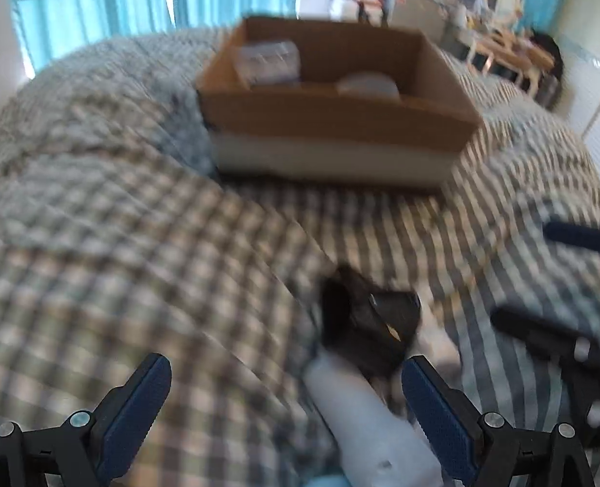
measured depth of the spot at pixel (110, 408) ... 6.2 cm
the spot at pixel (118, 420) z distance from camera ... 5.8 cm
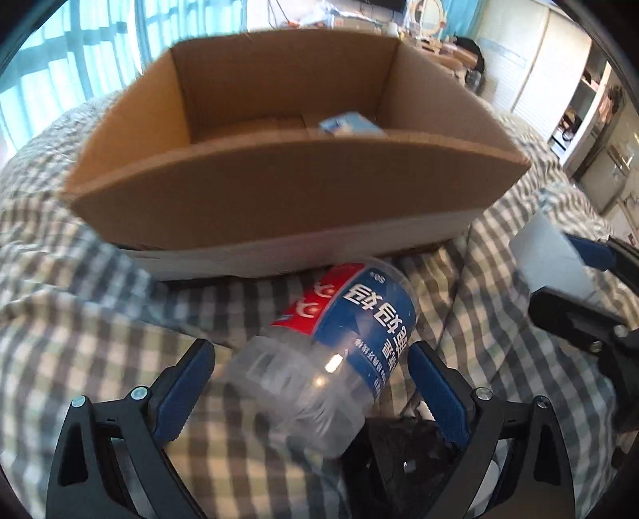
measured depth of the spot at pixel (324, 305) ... 9.9 cm
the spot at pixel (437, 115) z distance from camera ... 14.4 cm
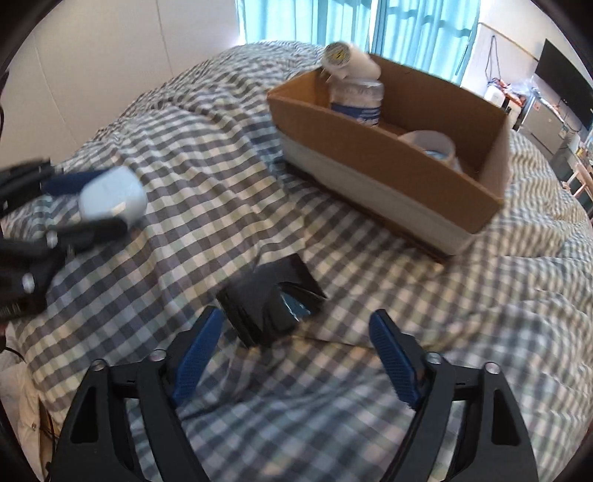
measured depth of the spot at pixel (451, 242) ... 16.2 cm
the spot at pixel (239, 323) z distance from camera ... 14.0 cm
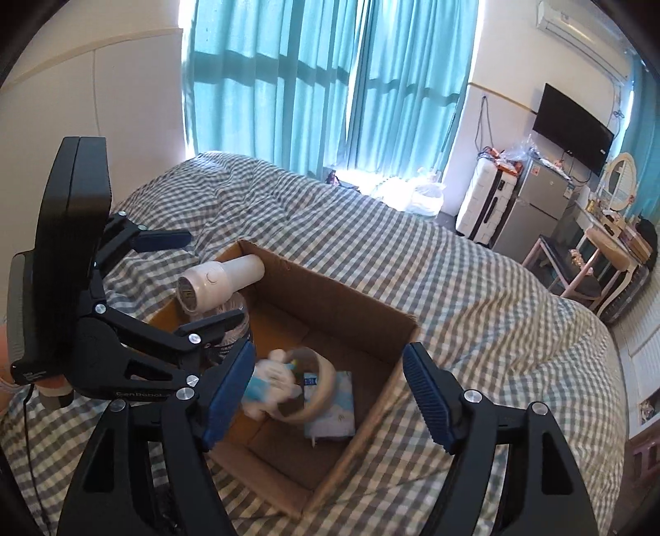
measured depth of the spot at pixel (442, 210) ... 202.0 cm
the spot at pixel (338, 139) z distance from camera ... 190.5 cm
